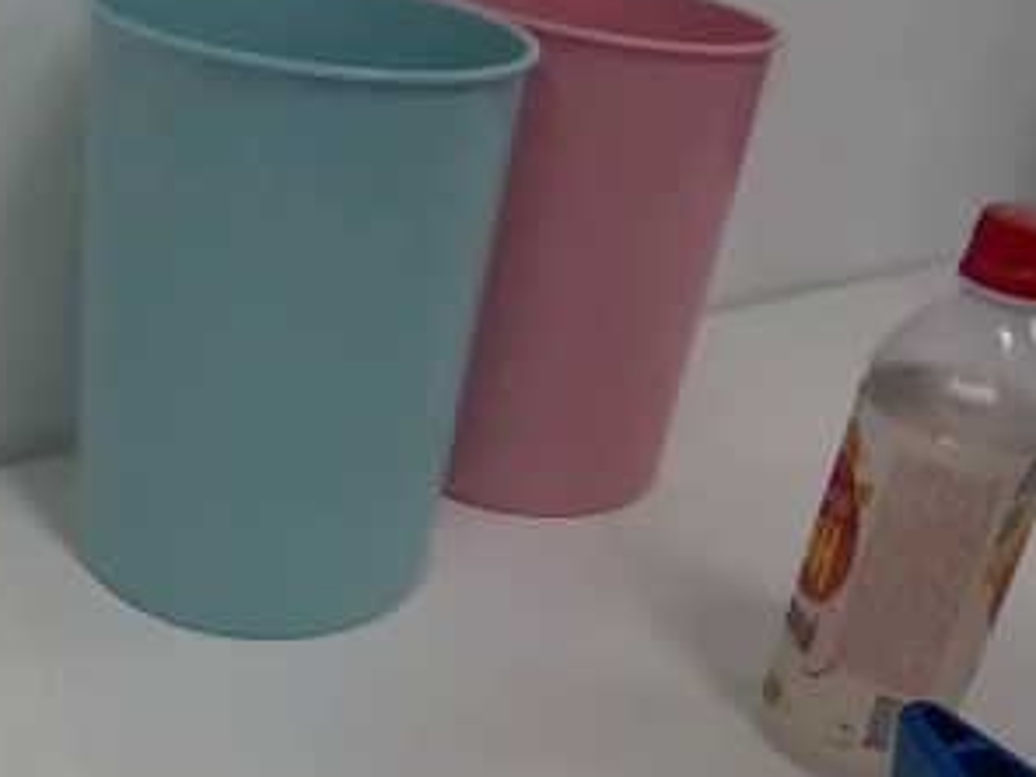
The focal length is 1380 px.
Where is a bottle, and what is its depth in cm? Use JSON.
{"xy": [950, 449], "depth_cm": 40.2}
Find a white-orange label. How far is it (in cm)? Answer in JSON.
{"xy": [908, 558], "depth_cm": 41.6}
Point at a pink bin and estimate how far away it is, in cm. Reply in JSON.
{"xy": [635, 131], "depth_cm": 52.5}
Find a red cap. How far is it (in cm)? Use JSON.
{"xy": [1002, 246], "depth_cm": 39.6}
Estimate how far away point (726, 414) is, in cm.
72.0
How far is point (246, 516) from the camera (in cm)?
46.9
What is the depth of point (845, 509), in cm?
42.8
